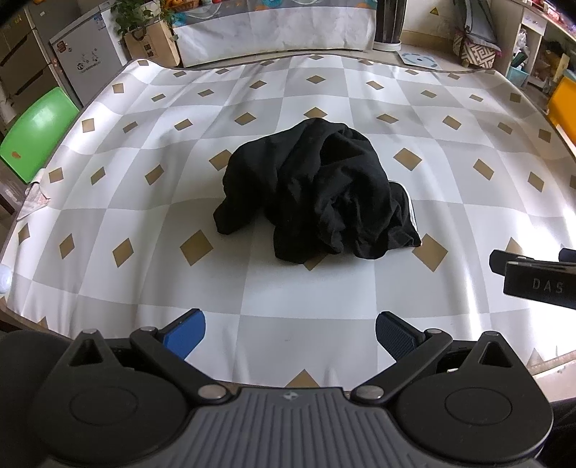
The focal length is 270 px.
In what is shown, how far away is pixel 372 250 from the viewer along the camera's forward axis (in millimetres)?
328

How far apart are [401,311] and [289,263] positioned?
0.159 meters

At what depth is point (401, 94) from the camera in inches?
24.40

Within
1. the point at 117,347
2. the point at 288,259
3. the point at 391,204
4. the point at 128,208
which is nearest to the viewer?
the point at 117,347

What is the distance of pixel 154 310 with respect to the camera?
13.41 inches

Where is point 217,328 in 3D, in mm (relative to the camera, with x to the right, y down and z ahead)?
(-92, 99, 322)

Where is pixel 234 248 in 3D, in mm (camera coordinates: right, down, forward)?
(-79, -3, 376)

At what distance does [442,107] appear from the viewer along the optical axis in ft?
1.841

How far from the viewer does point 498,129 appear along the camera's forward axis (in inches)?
18.90

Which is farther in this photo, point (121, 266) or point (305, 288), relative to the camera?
point (121, 266)

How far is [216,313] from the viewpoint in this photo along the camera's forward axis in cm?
33.2

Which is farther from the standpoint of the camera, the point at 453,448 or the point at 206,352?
the point at 206,352

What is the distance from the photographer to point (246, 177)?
0.329 m

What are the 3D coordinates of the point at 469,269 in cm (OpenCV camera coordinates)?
(25.8, 2.8, 32.2)

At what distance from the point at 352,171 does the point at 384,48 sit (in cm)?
162.1

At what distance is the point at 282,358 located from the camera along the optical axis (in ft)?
0.978

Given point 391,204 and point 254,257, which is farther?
point 254,257

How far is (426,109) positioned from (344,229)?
1.670 feet

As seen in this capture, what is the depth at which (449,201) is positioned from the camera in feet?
1.250

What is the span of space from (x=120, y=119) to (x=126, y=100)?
0.098 metres

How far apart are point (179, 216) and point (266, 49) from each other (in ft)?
4.821

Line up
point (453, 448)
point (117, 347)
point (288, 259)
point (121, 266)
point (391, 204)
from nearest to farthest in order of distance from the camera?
point (453, 448) < point (117, 347) < point (391, 204) < point (288, 259) < point (121, 266)

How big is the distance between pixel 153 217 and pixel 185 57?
1.482 m
